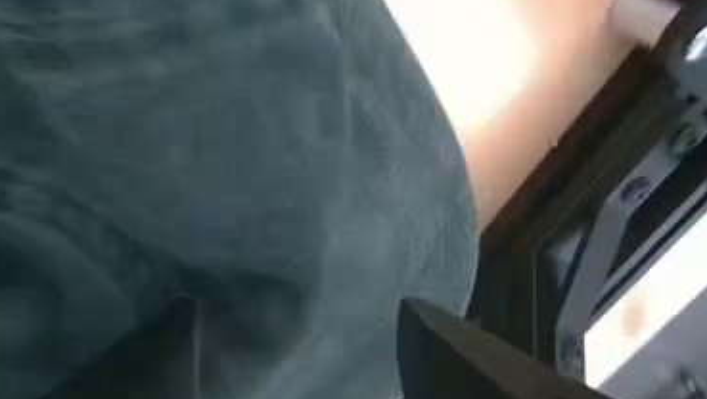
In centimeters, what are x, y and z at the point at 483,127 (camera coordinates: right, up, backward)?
(3.9, 2.2, -20.6)

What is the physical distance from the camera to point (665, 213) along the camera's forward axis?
252mm

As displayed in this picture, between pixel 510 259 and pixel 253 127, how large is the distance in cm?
14.0

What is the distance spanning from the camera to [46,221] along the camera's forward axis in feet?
0.385

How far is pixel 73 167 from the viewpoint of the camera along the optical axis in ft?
0.378

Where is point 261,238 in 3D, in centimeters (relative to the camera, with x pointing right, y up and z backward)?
(-2.0, -0.8, -12.9)

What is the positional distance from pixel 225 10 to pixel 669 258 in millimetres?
269

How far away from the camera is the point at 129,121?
0.115 meters

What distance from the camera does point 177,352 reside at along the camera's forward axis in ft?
0.260

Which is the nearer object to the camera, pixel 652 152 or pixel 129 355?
pixel 129 355

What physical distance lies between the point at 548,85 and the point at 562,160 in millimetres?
32

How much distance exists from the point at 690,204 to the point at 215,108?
0.660ft

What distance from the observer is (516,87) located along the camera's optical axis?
203mm

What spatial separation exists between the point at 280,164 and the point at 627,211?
14.5 centimetres

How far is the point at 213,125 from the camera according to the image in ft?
0.395

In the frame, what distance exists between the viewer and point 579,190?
227 millimetres

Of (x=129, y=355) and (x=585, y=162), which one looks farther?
(x=585, y=162)

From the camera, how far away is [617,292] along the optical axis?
0.274 m

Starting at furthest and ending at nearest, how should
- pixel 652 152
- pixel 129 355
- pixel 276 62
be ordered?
pixel 652 152, pixel 276 62, pixel 129 355

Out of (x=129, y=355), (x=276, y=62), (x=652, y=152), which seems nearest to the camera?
(x=129, y=355)

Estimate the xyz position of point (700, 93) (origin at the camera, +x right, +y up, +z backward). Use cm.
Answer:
(10.2, 3.2, -20.8)
